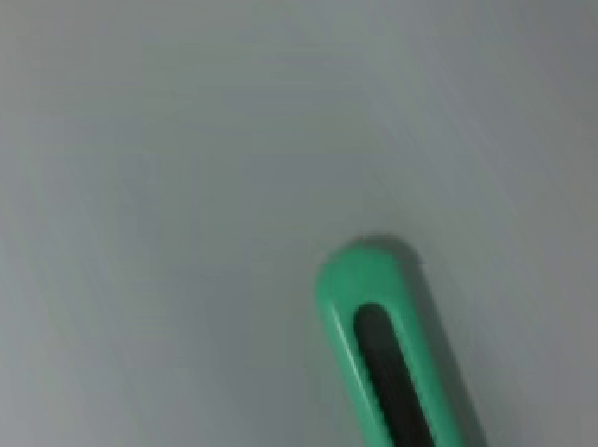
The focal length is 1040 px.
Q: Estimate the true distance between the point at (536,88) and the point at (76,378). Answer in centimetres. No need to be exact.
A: 9 cm.
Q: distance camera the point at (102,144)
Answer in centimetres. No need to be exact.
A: 18 cm.
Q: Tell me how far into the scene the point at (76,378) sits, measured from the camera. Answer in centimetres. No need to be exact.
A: 18 cm.
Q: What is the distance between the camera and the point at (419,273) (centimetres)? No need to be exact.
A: 18 cm.
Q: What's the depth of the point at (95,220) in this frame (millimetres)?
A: 180 mm.
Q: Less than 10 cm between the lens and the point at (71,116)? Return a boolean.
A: False
